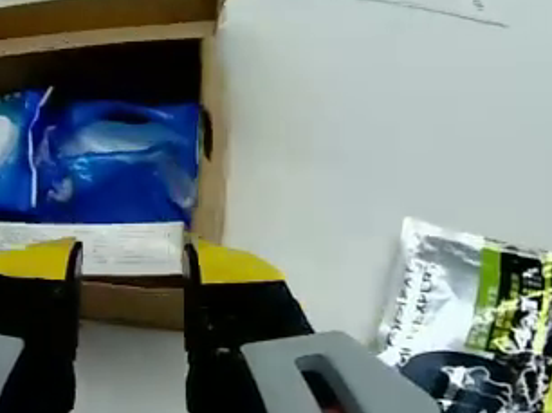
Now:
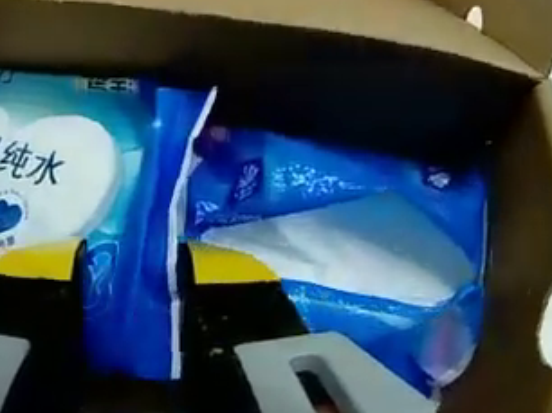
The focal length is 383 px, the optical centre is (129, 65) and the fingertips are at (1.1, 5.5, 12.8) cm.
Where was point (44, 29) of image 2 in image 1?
out of view
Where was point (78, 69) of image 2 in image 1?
out of view
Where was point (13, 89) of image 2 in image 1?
out of view
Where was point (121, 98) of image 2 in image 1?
[14, 102]
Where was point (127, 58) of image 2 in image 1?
[18, 82]
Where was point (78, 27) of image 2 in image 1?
out of view
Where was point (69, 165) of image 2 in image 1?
out of view
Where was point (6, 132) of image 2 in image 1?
out of view
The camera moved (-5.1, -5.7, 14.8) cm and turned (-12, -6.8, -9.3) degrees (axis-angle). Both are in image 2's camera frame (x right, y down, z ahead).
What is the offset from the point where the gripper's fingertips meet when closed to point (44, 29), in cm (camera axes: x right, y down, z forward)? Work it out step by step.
In image 1: out of view, so can't triangulate
Depth by eye ≈ 15.2 cm
Right of the camera = (x - centre x) * depth / focal length = (44 - 129) * 15.2 / 383 = -3.4 cm
Down from the camera = (y - centre y) * depth / focal length = (29 - 65) * 15.2 / 383 = -1.4 cm
Offset = (right, down, depth) - fingertips = (-3.4, -1.4, 15.2) - (1.1, 5.5, 12.8) = (-4.5, -6.9, 2.4) cm
Would the fingertips close on that exact spot? no
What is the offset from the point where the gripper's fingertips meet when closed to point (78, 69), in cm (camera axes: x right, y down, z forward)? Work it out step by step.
In image 1: out of view, so can't triangulate
Depth by eye ≈ 16.2 cm
Right of the camera = (x - centre x) * depth / focal length = (78 - 129) * 16.2 / 383 = -2.2 cm
Down from the camera = (y - centre y) * depth / focal length = (69 - 65) * 16.2 / 383 = 0.2 cm
Offset = (right, down, depth) - fingertips = (-2.2, 0.2, 16.2) - (1.1, 5.5, 12.8) = (-3.3, -5.3, 3.4) cm
Would the fingertips close on that exact spot? no
